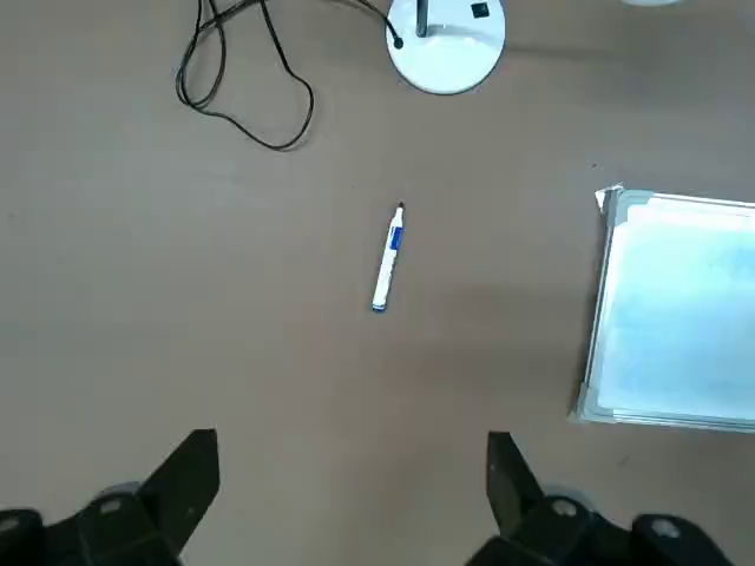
How far do the fingertips need to slide left or right to match up with the marker? (Unit: centimetres)
Answer: Right: 1.2 centimetres.
How much up-down offset separates the marker from the TCP's approach line in the tool frame?
a. up: 3.5 centimetres b. down: 3.5 centimetres
Answer: a
By how much should the gripper move forward to bring its tips level with the marker?
a. 65.7 centimetres b. 40.8 centimetres
Answer: b
